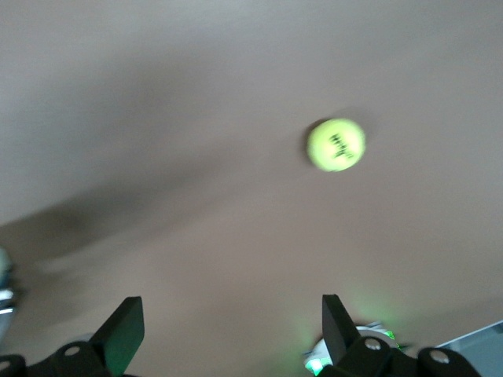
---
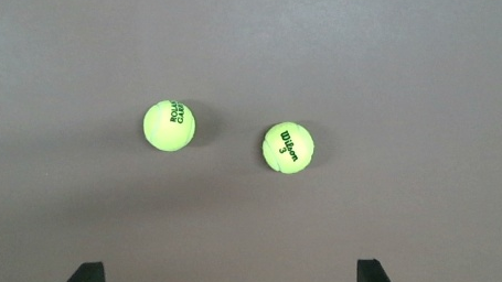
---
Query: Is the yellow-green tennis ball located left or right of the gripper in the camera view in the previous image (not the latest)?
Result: Right
